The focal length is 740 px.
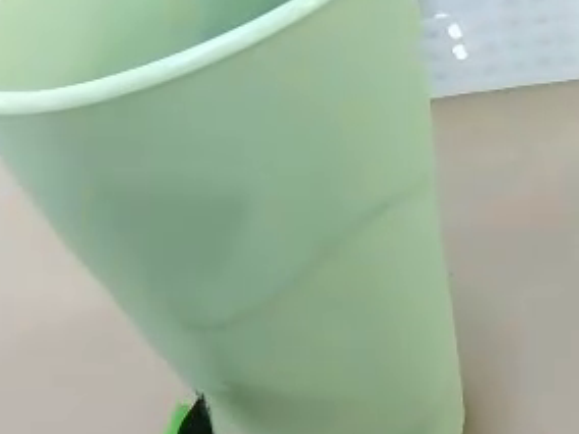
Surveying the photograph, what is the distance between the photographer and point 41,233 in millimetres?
356

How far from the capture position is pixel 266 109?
10.2cm

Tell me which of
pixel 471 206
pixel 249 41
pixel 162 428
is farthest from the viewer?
pixel 471 206

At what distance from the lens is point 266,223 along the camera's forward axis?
11.6cm

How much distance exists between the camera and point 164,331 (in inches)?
5.49

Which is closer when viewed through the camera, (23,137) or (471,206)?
(23,137)

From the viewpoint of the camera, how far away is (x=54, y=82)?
0.499ft

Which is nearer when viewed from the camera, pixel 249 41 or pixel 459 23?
pixel 249 41

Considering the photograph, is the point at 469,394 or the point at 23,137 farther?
the point at 469,394

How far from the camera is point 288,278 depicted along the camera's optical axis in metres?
0.125

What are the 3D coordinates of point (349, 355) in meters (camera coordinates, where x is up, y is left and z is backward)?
(-0.028, -0.012, -0.146)

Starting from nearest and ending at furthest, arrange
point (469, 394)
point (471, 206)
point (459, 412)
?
point (459, 412)
point (469, 394)
point (471, 206)

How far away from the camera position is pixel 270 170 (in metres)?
0.109

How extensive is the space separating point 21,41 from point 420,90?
0.082m

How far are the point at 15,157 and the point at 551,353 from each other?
0.181 metres

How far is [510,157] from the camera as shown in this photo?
11.75 inches

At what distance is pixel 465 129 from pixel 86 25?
20.3 cm

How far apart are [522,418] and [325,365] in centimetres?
9.9

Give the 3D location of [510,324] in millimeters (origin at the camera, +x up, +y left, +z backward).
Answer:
(-37, -74, -240)

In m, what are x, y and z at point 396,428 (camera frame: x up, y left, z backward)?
(-0.052, -0.025, -0.174)

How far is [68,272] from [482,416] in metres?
0.197

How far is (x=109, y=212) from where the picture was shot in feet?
0.367

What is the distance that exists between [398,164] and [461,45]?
0.203 meters
